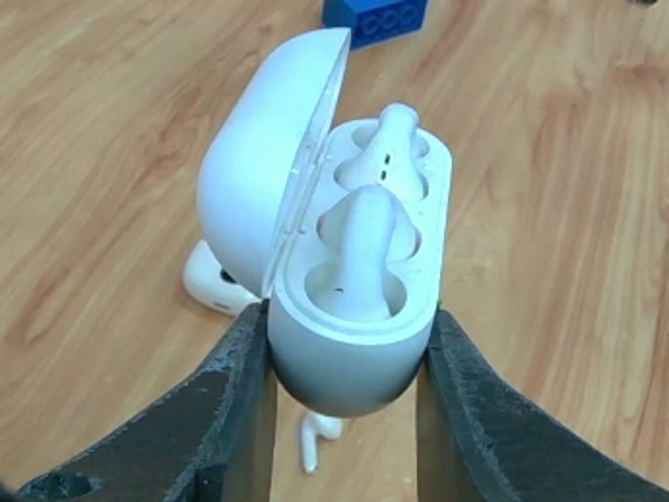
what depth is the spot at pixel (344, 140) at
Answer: 5.6 inches.
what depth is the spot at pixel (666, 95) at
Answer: 23.4 inches.
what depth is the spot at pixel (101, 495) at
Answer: 2.9 inches.
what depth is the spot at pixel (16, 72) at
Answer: 20.6 inches.
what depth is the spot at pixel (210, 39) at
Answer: 22.5 inches.
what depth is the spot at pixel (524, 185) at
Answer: 20.4 inches.
